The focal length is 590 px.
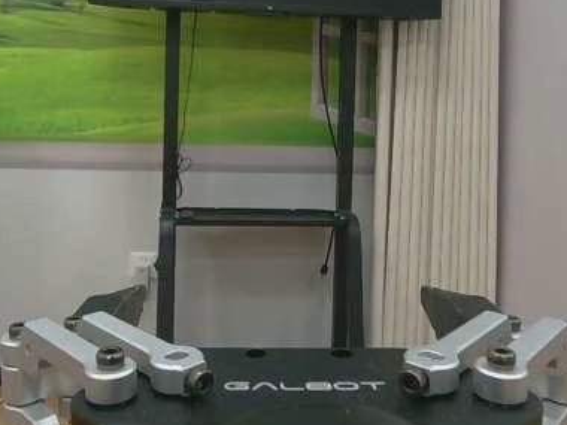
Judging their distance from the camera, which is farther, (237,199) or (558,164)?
(237,199)

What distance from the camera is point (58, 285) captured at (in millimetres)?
1821

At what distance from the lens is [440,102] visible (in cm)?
171.4

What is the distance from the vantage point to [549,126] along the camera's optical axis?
154.8 cm

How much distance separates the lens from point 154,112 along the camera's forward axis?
5.811 feet

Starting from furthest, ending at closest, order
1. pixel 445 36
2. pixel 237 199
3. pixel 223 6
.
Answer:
pixel 237 199 > pixel 445 36 > pixel 223 6

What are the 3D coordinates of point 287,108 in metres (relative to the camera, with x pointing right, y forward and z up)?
(0.012, 1.810, 0.330)

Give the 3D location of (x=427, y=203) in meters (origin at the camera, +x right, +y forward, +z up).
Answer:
(0.427, 1.756, 0.031)

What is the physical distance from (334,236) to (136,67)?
2.617 ft

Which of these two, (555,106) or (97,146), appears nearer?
(555,106)

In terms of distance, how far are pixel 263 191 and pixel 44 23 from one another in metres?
0.849

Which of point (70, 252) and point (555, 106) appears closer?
point (555, 106)

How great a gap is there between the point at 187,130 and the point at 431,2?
2.645 feet

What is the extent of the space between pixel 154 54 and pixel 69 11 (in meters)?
0.288

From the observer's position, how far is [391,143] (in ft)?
5.655

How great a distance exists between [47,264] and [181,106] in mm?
650

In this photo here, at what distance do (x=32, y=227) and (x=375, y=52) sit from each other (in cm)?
119.6

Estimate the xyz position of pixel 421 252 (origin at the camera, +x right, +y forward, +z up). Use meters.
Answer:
(0.411, 1.774, -0.116)

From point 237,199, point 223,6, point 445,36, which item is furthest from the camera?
point 237,199

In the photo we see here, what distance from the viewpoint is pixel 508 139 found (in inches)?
68.61

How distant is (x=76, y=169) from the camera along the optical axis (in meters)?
1.773

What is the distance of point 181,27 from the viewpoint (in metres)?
1.734

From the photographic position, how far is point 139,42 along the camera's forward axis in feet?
5.688
